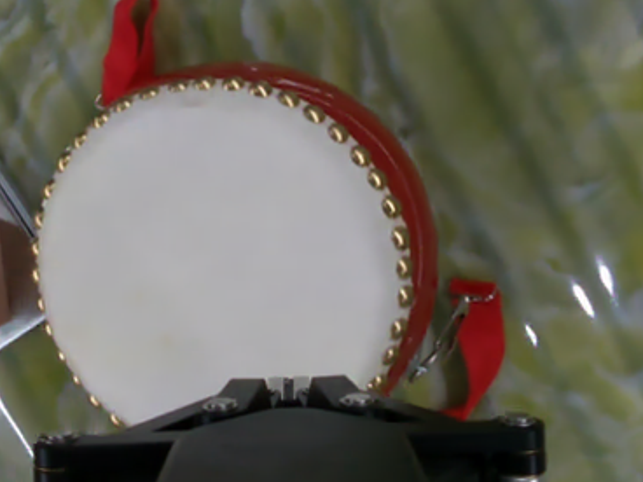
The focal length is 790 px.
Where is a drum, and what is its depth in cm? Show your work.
Position in the image: (236, 247)
Opposite edges: (44, 195), (430, 314)
Span in pixels = √((430 - 44)² + (314 - 195)²) = 404 px
Physical span ≈ 17.5 cm
Distance = focal length × physical span / span in pixels = 790 × 17.5 / 404 = 34.2 cm
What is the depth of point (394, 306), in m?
0.32
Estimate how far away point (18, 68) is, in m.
0.46
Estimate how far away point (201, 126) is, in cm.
32.1
